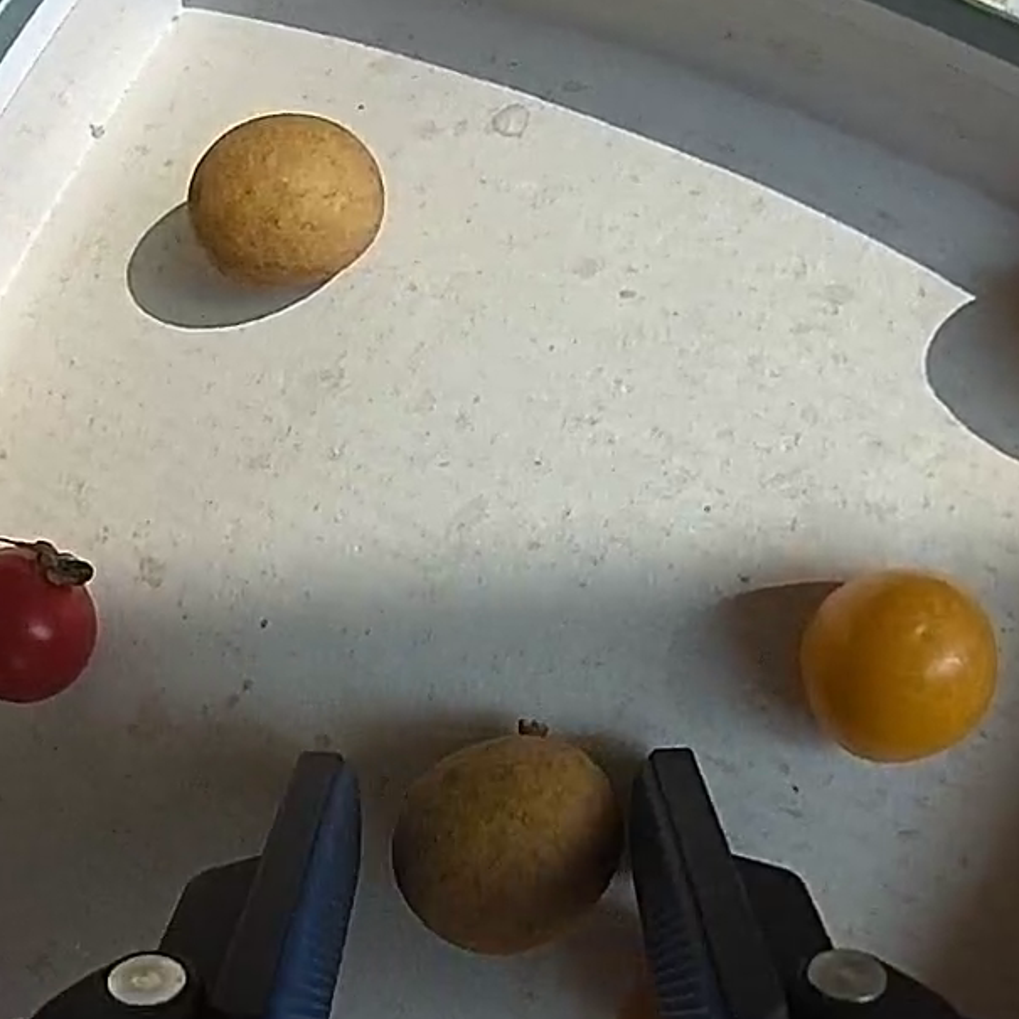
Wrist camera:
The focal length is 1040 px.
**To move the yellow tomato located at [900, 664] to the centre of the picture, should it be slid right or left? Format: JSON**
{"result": "left"}

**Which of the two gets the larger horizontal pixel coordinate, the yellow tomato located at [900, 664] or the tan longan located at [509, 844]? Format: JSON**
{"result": "the yellow tomato"}

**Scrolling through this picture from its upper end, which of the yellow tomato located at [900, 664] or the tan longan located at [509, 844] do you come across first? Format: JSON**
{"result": "the yellow tomato"}

